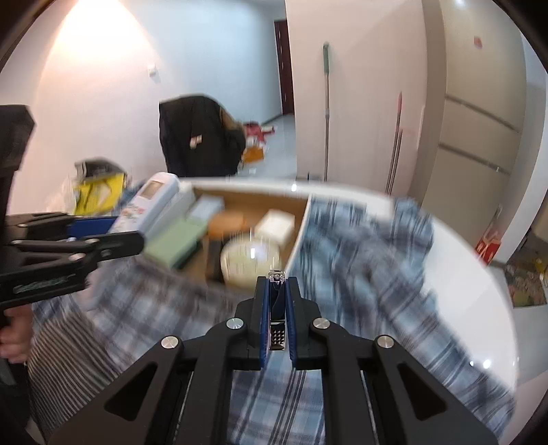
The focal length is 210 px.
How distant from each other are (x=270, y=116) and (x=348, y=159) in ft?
8.969

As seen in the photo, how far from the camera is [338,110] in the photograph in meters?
1.264

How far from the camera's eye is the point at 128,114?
132.1cm

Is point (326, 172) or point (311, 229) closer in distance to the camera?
point (311, 229)

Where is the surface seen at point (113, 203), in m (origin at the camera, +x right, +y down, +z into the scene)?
(-0.454, -0.072, 0.471)

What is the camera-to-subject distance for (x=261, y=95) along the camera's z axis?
312.4cm

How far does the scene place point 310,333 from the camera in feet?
0.251

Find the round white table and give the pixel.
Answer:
[473, 291]

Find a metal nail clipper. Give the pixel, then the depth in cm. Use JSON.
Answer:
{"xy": [276, 308], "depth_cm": 10.8}

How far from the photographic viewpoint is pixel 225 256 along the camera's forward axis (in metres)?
0.244

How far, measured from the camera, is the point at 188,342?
2.76 inches

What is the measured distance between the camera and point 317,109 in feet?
4.324

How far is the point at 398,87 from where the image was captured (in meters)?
0.959

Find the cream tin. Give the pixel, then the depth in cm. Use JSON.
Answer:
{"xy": [250, 262], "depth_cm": 23.5}

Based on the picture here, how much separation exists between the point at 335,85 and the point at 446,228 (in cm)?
129.8

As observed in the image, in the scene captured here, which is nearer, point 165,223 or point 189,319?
point 189,319

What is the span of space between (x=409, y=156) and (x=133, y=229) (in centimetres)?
162.8

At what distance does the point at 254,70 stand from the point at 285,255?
3600 millimetres

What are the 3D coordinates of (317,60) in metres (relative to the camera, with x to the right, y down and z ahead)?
(0.305, -1.148, 1.077)
